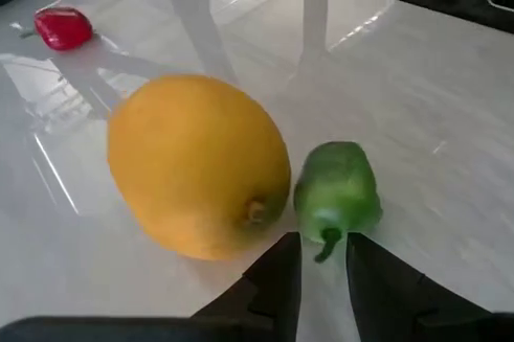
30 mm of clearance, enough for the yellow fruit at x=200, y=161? Nope.
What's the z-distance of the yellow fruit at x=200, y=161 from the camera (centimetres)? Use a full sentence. In camera coordinates, the yellow fruit at x=200, y=161 has a depth of 9.1 cm.
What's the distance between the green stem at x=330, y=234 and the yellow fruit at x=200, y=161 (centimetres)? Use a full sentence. The distance separating the green stem at x=330, y=234 and the yellow fruit at x=200, y=161 is roughly 4.6 cm.
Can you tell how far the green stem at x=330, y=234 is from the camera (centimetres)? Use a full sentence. The green stem at x=330, y=234 has a depth from the camera of 10.8 cm.
